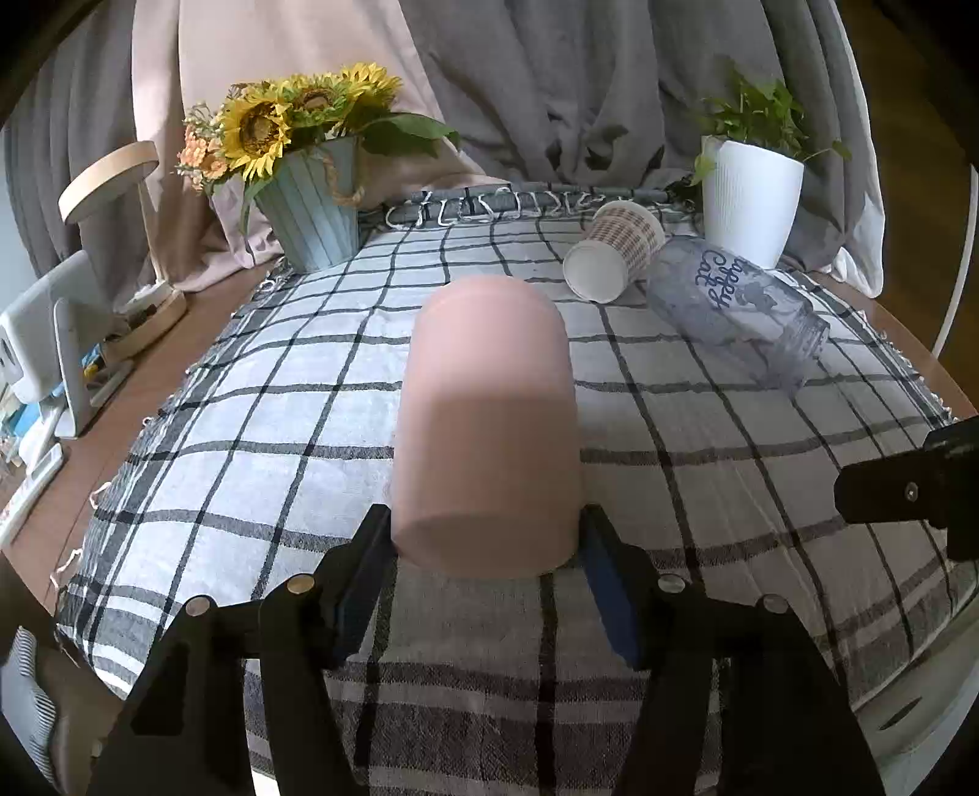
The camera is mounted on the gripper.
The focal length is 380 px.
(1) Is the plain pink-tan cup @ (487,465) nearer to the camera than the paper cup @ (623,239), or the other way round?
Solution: plain pink-tan cup
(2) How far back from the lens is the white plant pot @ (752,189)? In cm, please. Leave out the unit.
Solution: 28.9
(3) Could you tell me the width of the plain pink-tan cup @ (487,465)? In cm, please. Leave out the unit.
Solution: 5.9
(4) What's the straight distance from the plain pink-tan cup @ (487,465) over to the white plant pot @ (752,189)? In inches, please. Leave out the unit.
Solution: 17.7
